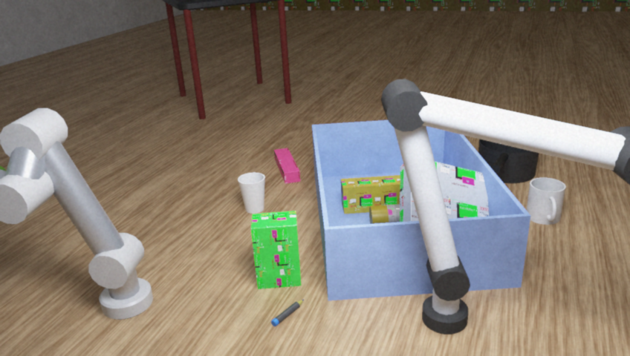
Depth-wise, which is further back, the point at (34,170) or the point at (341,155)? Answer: the point at (341,155)
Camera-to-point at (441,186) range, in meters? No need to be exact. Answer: approx. 1.2 meters
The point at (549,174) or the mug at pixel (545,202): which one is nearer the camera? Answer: the mug at pixel (545,202)
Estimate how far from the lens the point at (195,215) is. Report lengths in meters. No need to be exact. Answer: approx. 1.5 meters
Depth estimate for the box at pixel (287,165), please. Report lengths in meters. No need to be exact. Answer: approx. 1.7 meters
